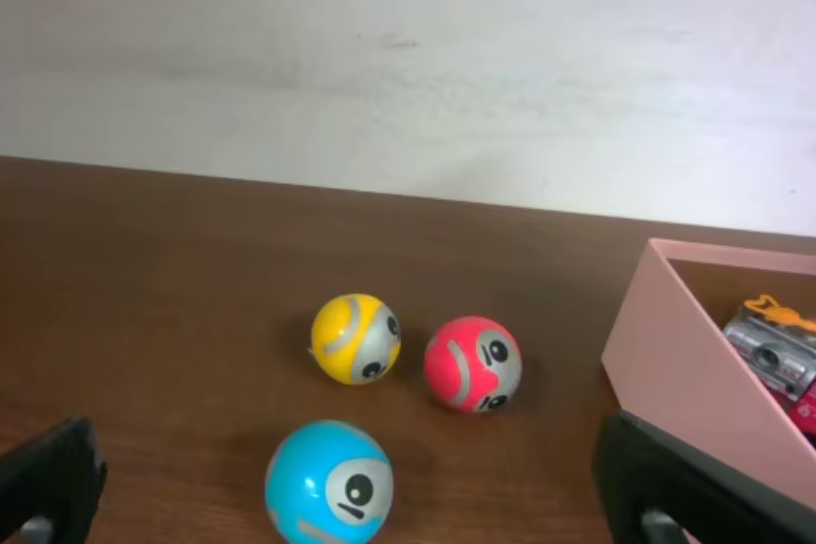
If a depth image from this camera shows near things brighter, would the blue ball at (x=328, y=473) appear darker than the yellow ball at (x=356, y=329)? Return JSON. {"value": "no"}
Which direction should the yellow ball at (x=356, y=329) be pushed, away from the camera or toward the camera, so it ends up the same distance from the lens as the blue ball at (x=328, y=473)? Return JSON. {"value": "toward the camera"}
